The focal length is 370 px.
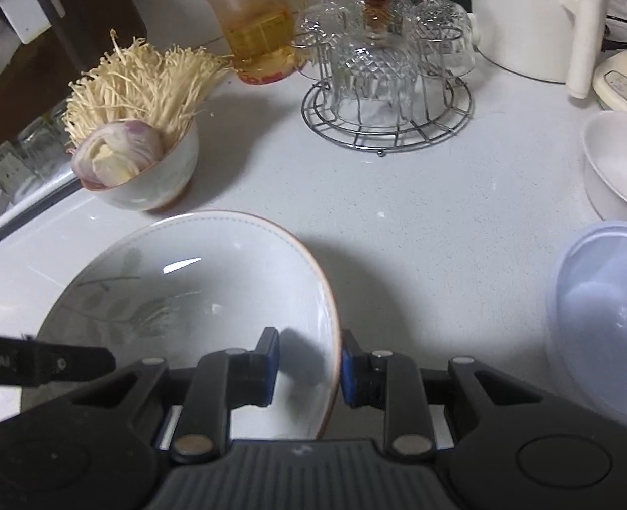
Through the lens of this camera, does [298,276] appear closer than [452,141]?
Yes

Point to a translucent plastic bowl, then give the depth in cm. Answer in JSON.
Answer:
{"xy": [620, 318], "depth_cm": 17.6}

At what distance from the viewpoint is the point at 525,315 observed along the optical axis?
19.8 cm

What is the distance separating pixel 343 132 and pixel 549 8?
0.249m

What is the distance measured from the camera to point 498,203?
0.248 m

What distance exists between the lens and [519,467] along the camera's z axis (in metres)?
0.047

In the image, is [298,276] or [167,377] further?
[298,276]

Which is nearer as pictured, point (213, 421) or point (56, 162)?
point (213, 421)

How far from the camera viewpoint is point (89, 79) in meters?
0.283

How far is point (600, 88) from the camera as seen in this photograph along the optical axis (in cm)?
25.6

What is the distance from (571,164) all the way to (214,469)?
32.7 centimetres

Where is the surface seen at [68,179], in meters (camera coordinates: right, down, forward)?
(-0.300, -0.092, 0.381)

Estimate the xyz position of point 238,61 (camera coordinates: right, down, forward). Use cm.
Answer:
(-9.3, -24.1, 41.4)

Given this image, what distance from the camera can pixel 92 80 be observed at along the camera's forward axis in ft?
0.926

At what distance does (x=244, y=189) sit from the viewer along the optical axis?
0.315 m

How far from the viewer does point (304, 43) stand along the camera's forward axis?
0.310 metres

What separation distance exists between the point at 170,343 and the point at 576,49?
402 millimetres

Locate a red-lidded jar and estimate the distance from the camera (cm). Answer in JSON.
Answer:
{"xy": [252, 17], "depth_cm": 36.9}

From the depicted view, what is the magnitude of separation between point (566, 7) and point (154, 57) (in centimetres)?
39.5
